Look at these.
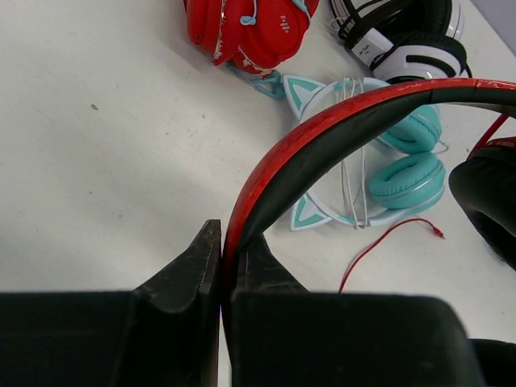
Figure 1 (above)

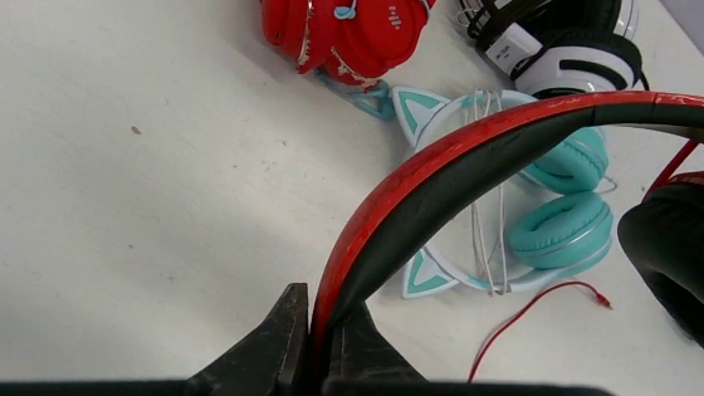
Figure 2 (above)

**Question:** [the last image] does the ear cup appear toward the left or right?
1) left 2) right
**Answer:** 2

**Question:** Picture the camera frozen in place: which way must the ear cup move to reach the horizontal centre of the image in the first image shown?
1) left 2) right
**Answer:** 1

